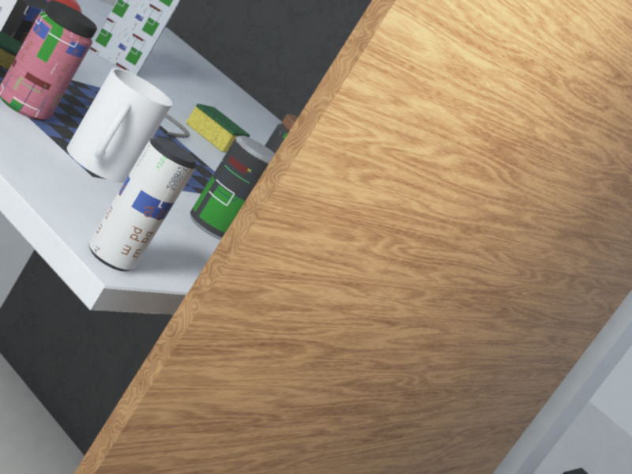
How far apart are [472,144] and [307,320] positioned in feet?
0.825

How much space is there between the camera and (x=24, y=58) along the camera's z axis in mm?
1324

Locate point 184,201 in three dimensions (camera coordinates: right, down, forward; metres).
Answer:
(-0.172, -0.047, 1.418)

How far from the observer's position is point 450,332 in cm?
141.3

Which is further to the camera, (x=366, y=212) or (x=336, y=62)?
(x=366, y=212)

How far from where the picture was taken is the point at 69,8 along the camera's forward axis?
135.1 centimetres

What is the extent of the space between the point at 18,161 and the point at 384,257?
41.8 cm

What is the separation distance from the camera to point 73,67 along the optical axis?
1.341 metres

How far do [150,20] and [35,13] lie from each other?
27.0cm

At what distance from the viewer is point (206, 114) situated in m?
1.773

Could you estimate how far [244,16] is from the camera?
93.25 inches

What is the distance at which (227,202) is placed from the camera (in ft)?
4.393

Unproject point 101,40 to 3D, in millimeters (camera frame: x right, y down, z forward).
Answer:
(-367, -336, 1850)

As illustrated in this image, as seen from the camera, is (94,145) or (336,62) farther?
(94,145)

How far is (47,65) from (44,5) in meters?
0.374

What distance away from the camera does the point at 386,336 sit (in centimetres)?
128.0

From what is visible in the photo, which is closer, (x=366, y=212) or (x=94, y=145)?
(x=366, y=212)
